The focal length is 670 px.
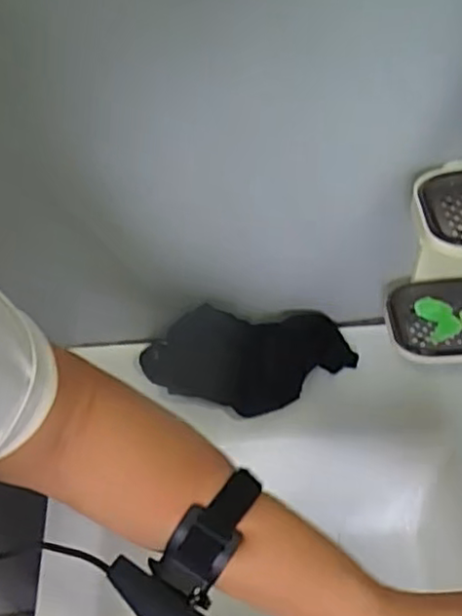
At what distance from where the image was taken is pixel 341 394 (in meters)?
0.639

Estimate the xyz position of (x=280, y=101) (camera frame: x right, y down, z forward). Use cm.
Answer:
(3.7, -15.1, 50.5)

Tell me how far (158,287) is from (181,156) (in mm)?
122

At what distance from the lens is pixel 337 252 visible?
26.86 inches

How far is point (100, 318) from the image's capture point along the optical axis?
65.3 cm

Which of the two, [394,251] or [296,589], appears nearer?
[296,589]

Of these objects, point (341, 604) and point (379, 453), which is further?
point (379, 453)

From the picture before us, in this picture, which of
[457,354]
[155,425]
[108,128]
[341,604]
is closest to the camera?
[341,604]

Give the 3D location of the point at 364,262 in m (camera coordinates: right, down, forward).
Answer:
(0.136, -0.046, 0.686)

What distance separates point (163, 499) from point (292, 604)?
94 millimetres

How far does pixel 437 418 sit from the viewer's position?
61.9 centimetres

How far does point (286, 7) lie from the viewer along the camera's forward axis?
38.6 cm

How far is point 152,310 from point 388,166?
0.253 meters

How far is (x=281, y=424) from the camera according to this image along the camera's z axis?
620 millimetres

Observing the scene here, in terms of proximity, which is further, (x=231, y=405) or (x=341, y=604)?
(x=231, y=405)

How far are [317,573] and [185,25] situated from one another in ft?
1.186

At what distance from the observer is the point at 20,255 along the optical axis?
1.985ft

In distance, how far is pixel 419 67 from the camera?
1.409ft

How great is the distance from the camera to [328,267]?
2.321 feet

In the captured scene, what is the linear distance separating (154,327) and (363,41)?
1.155 feet

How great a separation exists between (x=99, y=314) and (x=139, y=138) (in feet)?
0.552

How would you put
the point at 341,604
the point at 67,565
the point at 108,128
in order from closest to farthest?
the point at 341,604, the point at 67,565, the point at 108,128

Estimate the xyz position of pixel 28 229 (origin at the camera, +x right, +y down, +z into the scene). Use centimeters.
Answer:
(-17.3, -6.6, 58.6)
